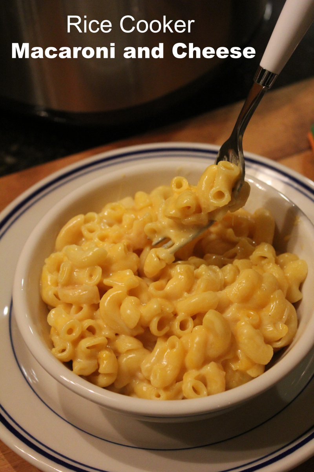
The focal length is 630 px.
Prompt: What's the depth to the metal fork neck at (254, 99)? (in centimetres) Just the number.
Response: 32

